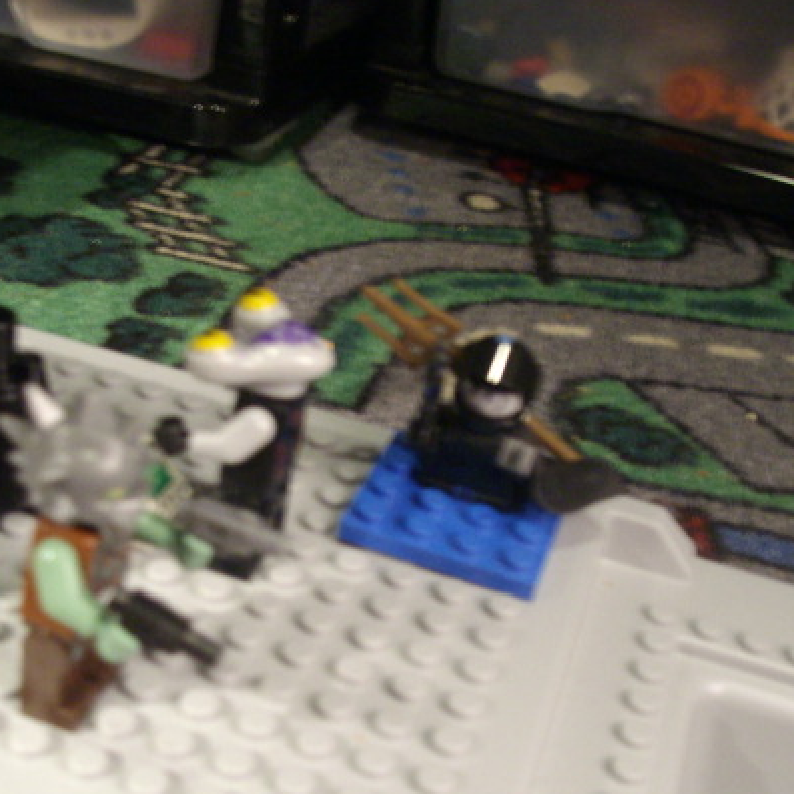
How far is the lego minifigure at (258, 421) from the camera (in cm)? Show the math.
Edges: (287, 307), (216, 492)
Actual size ~ 2.9 cm
Apparent size = sqrt((287 - 216)**2 + (492 - 307)**2) = 198 px
Focal length ~ 1330 px
Depth = focal length * actual size / apparent size = 1330 * 2.9 / 198 = 19.5 cm
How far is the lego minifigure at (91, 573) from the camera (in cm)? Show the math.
Edges: (37, 382), (65, 729)
Actual size ~ 4.2 cm
Apparent size = sqrt((65 - 37)**2 + (729 - 382)**2) = 348 px
Depth = focal length * actual size / apparent size = 1330 * 4.2 / 348 = 16.1 cm
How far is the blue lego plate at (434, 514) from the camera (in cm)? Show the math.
Edges: (362, 482), (542, 573)
Actual size ~ 3.3 cm
Apparent size = sqrt((542 - 362)**2 + (573 - 482)**2) = 202 px
Depth = focal length * actual size / apparent size = 1330 * 3.3 / 202 = 21.7 cm
